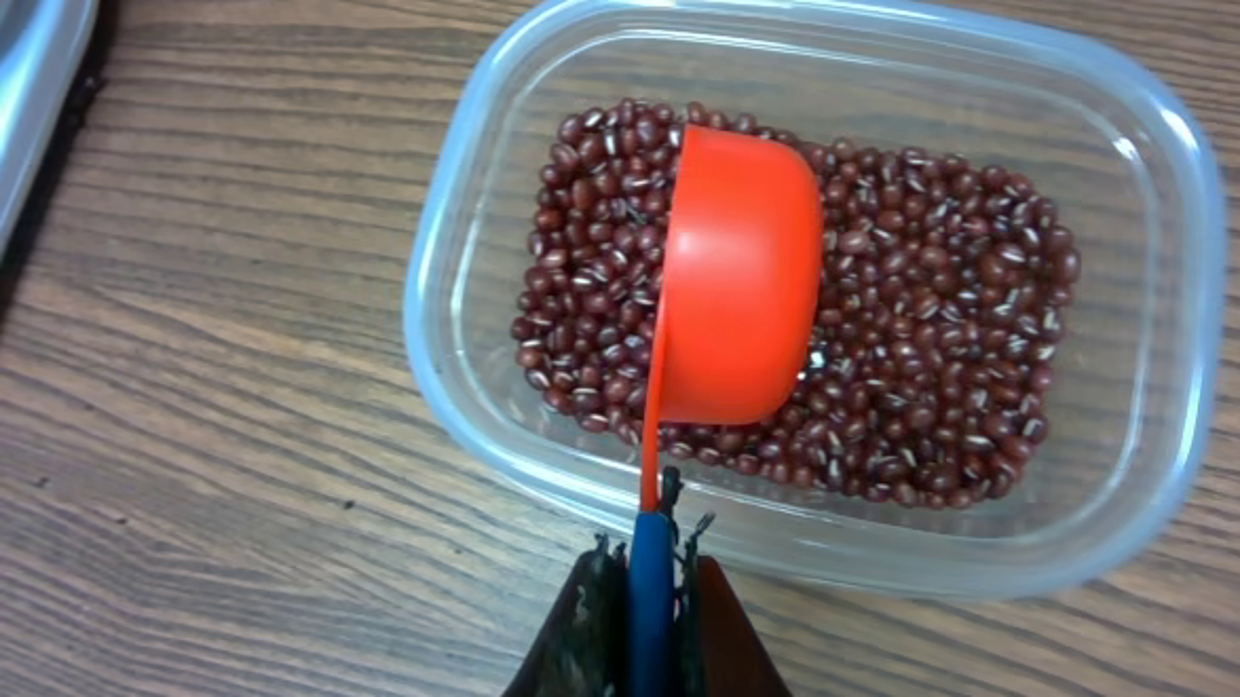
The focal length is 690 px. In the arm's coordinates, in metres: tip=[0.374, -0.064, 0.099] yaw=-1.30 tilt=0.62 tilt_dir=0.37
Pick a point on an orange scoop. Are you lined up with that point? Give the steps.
Orange scoop: pixel (744, 229)
Spot straight below the gripper: (698, 528)
Offset right in the image ≈ 0.012 m
Offset up in the image ≈ 0.059 m
Image right, in the arm's axes = (cos(yaw), sin(yaw)) = (cos(-1.30), sin(-1.30)) = (0.267, -0.964)
Image up, in the arm's axes = (-sin(yaw), cos(yaw)) = (0.964, 0.267)
Move = offset right × image right + offset up × image up = 0.012 × (0.267, -0.964) + 0.059 × (0.964, 0.267) = (0.060, 0.004) m
Goal = tip + move = (0.374, -0.064) + (0.060, 0.004) = (0.434, -0.060) m
Distance to move = √(0.060² + 0.004²) = 0.060 m
Lined up (within 0.02 m)? 0.060 ≥ 0.02, so no
